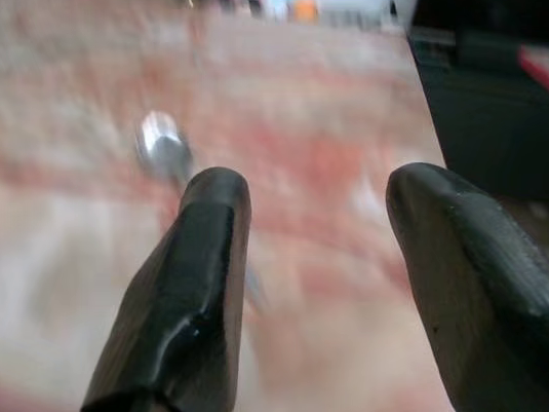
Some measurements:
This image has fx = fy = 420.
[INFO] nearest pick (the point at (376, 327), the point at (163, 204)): point at (376, 327)
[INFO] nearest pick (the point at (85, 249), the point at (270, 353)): point at (270, 353)
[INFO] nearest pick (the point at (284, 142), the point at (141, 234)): point at (141, 234)
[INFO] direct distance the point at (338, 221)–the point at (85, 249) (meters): 0.157
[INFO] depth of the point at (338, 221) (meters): 0.277
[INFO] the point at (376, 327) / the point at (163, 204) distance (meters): 0.151
